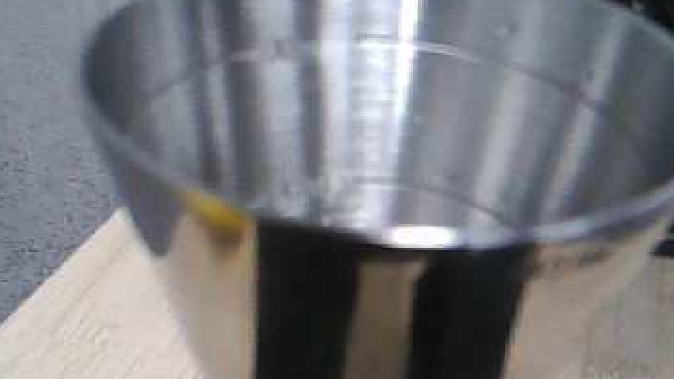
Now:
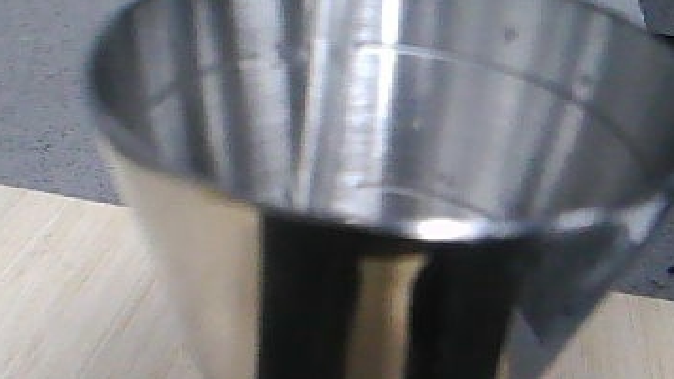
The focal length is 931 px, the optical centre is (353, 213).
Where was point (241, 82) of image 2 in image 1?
moved
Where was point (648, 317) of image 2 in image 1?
out of view
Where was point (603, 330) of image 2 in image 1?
out of view
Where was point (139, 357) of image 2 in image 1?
hidden
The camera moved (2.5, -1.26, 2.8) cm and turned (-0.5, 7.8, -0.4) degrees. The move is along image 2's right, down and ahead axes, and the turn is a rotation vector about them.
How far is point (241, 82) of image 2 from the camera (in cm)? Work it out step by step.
Same point in image 1: it moved, so can't triangulate
Depth ≈ 11.1 cm
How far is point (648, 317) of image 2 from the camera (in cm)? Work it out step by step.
Same point in image 1: out of view, so can't triangulate
Depth ≈ 31.4 cm
